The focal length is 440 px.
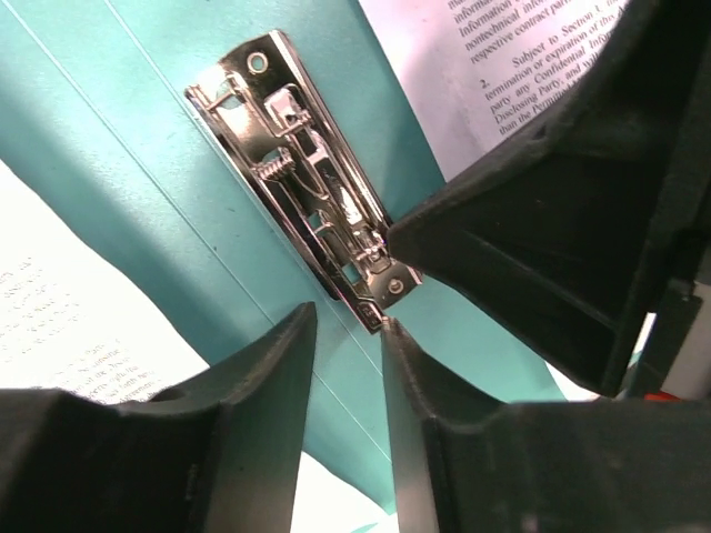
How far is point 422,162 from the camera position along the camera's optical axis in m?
0.15

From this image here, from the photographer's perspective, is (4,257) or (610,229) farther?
(4,257)

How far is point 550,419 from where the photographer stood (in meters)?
0.03

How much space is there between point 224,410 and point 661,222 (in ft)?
0.25

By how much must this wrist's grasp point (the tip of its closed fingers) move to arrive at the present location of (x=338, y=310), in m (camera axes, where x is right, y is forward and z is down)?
(-0.001, 0.014, -0.004)

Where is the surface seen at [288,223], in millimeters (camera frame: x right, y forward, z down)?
(-23, 143, -16)

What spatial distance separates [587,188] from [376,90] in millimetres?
74

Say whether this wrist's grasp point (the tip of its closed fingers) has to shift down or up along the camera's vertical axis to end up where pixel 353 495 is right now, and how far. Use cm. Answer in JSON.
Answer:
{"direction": "down", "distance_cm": 8.6}

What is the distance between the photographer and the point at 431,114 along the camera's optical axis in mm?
141

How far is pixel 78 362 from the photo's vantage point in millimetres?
147

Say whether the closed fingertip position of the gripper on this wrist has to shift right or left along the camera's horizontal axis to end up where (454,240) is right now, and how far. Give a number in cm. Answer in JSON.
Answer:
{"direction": "right", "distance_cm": 3.4}

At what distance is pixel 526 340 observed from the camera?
11.9 centimetres

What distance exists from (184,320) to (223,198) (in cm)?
4.6

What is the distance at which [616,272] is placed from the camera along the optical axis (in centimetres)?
9.6

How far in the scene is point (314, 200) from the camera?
5.61 inches

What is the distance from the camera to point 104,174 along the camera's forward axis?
128 millimetres

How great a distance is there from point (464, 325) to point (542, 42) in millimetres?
106

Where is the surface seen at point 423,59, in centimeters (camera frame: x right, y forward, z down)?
(2.0, 13.4, -6.6)

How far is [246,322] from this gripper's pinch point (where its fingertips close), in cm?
3.5

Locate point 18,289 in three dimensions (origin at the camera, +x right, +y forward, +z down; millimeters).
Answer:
(-106, 134, 5)

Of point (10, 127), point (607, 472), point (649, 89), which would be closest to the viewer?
point (607, 472)

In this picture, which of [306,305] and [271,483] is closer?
[271,483]

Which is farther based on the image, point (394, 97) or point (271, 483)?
point (394, 97)

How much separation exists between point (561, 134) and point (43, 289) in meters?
0.15

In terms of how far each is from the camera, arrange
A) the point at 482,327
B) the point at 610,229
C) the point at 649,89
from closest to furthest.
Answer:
the point at 649,89 < the point at 610,229 < the point at 482,327

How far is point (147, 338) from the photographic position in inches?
5.89

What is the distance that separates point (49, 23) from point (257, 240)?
7.8cm
